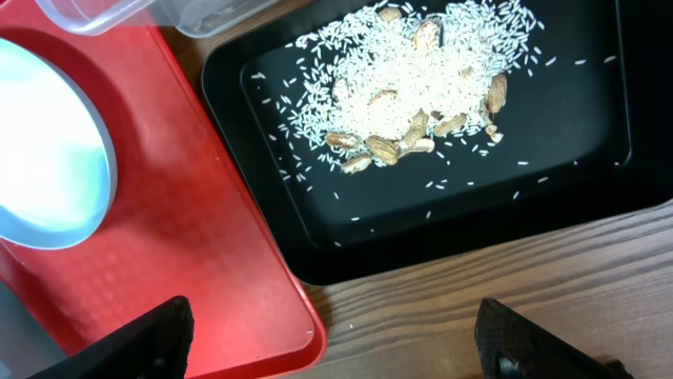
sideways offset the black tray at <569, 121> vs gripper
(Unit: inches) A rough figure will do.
Right by 6 in
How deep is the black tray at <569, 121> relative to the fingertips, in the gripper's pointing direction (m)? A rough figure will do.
Approx. 0.16 m
